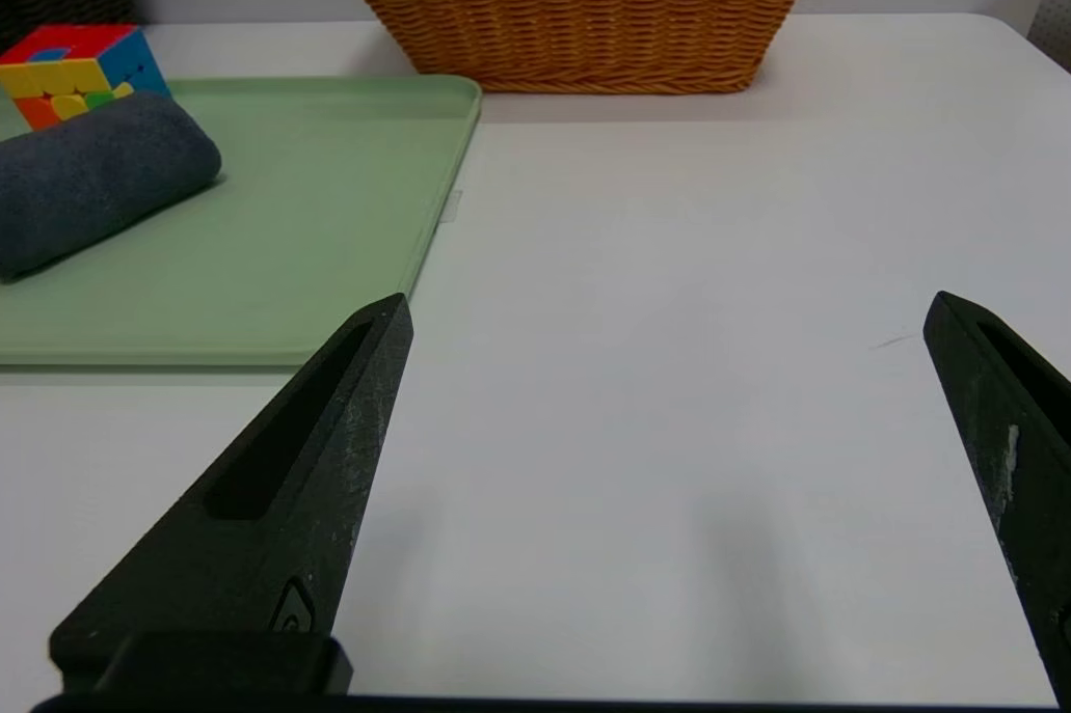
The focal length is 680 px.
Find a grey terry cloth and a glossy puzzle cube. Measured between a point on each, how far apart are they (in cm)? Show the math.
Grey terry cloth: at (55, 187), depth: about 30.1 cm
Glossy puzzle cube: at (78, 65), depth: about 35.9 cm
Offset across the image: about 8.7 cm
Depth offset = 35.9 - 30.1 = 5.8 cm
Distance = sqrt(offset across the image^2 + depth offset^2) = sqrt(8.7^2 + 5.8^2) = 10.5 cm
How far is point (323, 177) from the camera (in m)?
0.368
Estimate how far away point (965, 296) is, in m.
0.285
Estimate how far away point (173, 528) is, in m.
0.070
